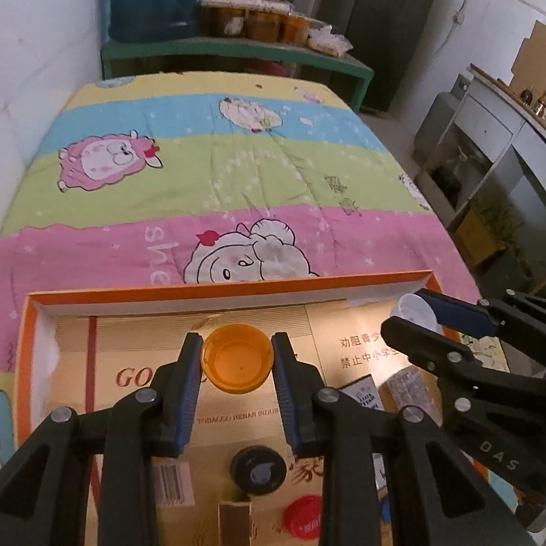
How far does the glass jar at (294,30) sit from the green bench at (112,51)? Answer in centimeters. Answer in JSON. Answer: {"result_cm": 52.4}
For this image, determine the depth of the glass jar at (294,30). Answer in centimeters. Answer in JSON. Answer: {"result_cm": 61.9}
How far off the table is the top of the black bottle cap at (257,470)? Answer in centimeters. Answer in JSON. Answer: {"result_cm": 1.9}
